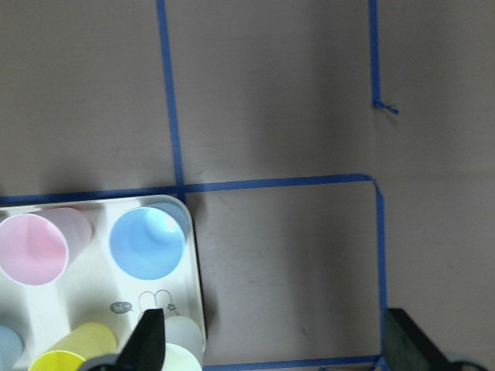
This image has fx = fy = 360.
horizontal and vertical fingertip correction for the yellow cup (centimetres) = 19.4 left, 14.4 down
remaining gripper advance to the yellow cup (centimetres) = 23.1
